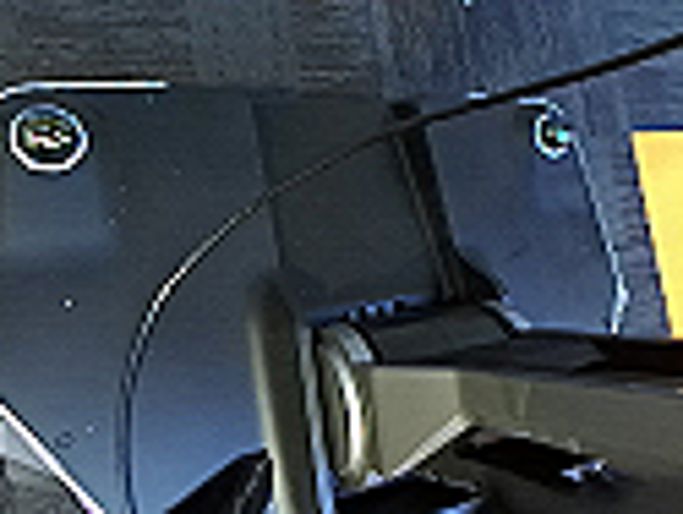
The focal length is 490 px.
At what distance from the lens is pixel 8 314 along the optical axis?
0.352m

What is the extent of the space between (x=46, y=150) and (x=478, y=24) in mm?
859

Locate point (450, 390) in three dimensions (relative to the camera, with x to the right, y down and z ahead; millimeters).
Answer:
(61, 75, 273)

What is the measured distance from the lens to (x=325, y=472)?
376mm

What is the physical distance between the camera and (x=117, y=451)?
35.5cm

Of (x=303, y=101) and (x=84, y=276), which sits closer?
(x=84, y=276)

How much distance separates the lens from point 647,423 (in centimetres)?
18.4

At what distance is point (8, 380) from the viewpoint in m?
0.342

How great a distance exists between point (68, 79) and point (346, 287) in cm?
49.3

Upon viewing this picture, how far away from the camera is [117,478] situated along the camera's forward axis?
1.147 feet

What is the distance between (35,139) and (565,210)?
55.7 centimetres

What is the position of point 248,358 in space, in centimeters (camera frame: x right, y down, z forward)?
(-7.8, 8.5, 40.6)

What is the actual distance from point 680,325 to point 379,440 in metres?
1.041

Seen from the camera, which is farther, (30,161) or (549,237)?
(549,237)

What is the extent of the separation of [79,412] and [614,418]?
1.130 feet

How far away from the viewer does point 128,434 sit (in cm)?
36.0

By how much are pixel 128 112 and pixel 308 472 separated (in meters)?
0.340

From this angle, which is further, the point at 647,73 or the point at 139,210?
the point at 647,73

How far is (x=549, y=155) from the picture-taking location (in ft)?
2.000

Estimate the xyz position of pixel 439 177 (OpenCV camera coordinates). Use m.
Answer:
(0.107, -0.086, 0.539)

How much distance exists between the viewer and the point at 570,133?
2.007ft

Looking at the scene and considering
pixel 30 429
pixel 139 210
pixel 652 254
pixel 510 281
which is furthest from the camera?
pixel 652 254

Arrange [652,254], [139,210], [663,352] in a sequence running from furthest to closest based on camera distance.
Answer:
[652,254] → [139,210] → [663,352]
